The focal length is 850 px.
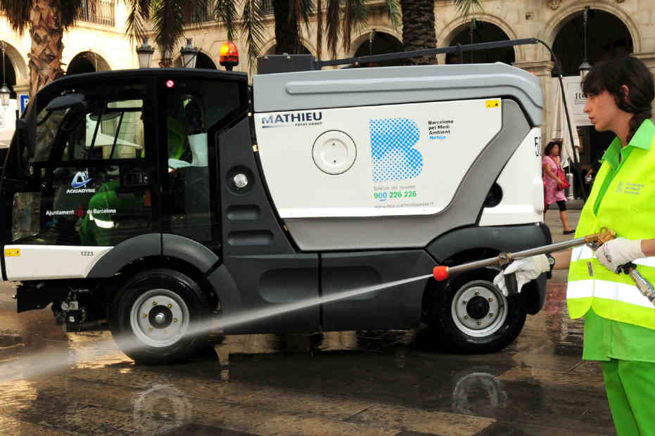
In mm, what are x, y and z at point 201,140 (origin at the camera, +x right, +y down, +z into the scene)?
(-933, -576, 6244)

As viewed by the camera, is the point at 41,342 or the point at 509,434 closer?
the point at 509,434

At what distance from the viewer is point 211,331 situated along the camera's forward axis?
640 centimetres

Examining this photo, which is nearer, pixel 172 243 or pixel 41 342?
pixel 172 243

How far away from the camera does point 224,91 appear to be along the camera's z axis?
624 cm

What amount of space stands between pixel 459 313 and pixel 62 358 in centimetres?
319

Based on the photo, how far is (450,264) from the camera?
649 cm

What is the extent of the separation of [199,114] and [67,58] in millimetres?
30009

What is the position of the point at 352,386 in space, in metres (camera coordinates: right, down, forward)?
(0.17, 1.14, 5.78)

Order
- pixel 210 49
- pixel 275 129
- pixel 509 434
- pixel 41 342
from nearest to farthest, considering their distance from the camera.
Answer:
1. pixel 509 434
2. pixel 275 129
3. pixel 41 342
4. pixel 210 49

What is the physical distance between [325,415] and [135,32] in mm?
10718

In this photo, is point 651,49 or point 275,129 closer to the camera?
point 275,129

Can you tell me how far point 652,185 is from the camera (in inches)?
111

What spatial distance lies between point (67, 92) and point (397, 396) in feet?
10.8

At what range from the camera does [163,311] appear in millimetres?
6394

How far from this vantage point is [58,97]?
6.34 metres

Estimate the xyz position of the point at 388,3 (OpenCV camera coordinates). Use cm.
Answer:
(107, -379, 1496)

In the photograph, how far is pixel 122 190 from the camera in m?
6.27

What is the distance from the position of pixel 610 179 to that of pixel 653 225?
251 mm

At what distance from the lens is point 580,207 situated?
2231 cm

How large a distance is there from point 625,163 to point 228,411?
314cm

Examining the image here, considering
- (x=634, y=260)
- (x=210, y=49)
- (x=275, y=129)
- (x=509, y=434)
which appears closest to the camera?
(x=634, y=260)

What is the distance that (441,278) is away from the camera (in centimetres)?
315
